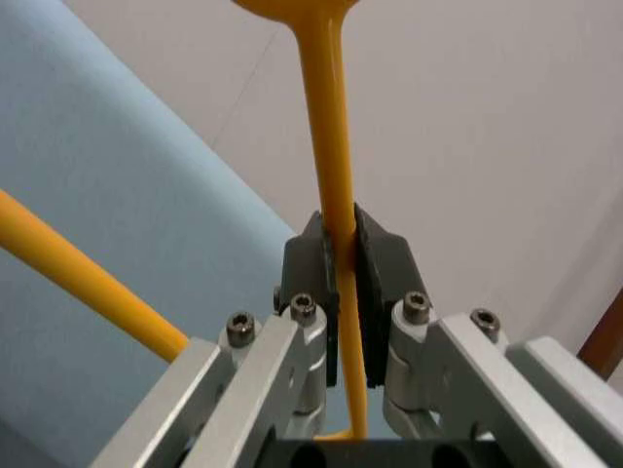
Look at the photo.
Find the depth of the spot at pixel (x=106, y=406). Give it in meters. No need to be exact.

approximately 0.44 meters

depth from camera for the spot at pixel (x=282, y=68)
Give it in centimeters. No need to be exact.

approximately 57 centimeters

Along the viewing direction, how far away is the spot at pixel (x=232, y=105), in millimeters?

approximately 580 millimeters

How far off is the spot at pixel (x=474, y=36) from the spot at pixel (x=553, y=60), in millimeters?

approximately 161 millimeters

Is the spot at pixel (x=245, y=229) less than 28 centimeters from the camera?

nope

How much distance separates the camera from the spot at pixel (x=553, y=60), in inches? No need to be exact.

approximately 23 inches

